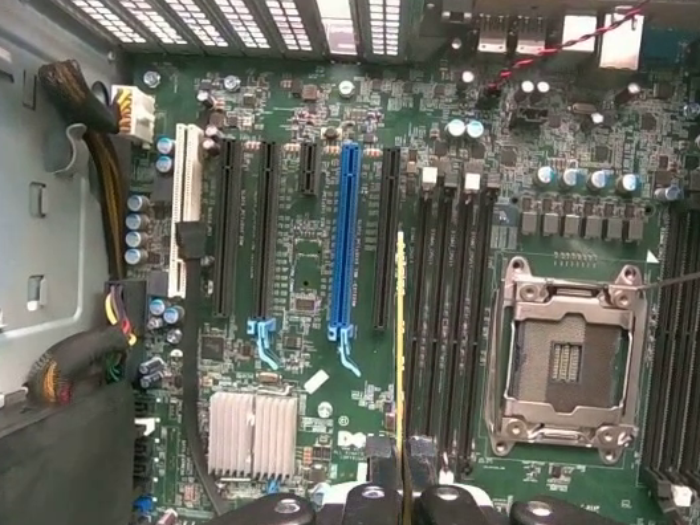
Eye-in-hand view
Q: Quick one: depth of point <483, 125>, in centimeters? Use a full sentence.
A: Point <483, 125> appears at a camera distance of 26.4 centimeters.
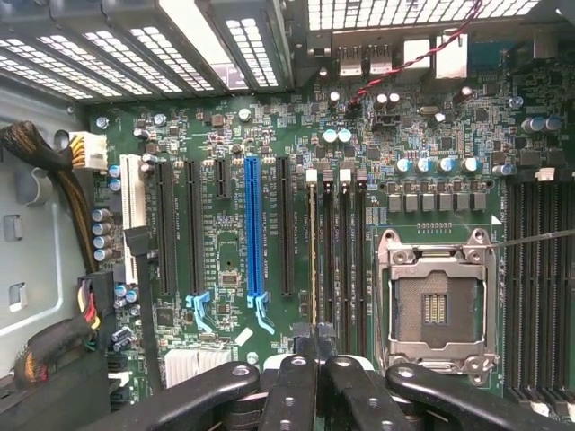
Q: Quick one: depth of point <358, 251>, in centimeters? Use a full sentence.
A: Point <358, 251> appears at a camera distance of 23.2 centimeters.
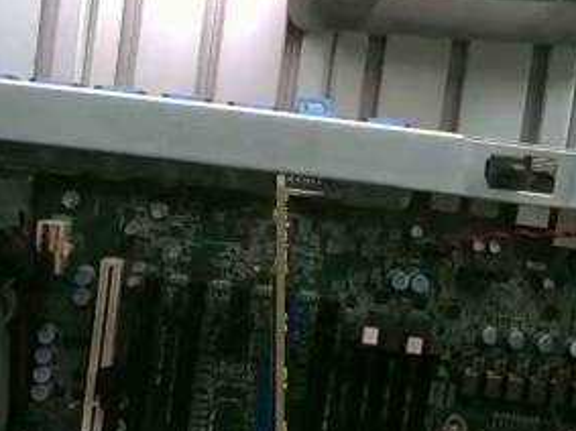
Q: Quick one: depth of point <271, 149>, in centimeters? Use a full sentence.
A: Point <271, 149> appears at a camera distance of 22.3 centimeters.
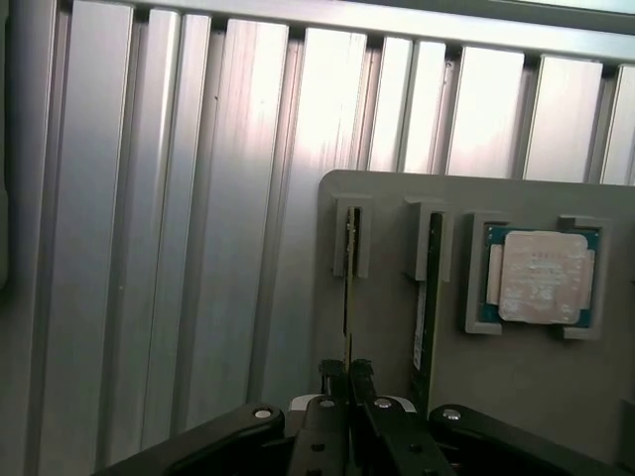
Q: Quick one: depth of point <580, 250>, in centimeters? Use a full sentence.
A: Point <580, 250> appears at a camera distance of 18.0 centimeters.
